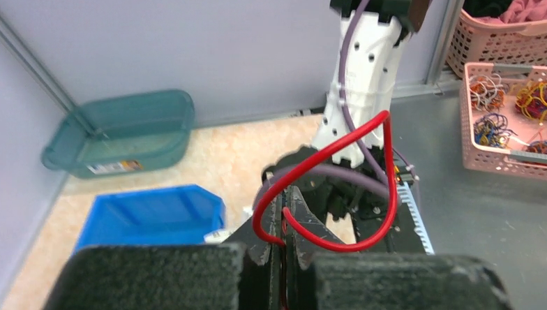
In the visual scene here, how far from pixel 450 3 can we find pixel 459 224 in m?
0.495

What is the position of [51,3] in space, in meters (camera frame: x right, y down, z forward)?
(-0.487, -0.332, 0.673)

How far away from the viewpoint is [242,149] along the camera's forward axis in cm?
78.1

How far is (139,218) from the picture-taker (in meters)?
0.652

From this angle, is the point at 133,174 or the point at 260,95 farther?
the point at 260,95

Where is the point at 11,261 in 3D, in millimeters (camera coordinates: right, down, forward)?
(-564, 229, 664)

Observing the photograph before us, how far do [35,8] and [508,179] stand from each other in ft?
3.573

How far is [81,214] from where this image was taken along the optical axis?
0.721 metres

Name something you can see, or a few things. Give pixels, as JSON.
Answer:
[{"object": "thin red wire cable", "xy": [387, 168]}]

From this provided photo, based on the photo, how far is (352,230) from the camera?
0.597 m

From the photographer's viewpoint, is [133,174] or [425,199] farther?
[133,174]

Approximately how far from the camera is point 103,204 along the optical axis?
599 mm

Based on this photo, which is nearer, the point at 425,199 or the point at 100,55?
the point at 425,199

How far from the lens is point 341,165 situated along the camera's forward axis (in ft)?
1.193

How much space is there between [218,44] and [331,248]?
0.757m

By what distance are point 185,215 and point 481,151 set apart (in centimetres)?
61.6

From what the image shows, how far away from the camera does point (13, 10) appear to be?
2.233 feet

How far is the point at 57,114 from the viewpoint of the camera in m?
0.839
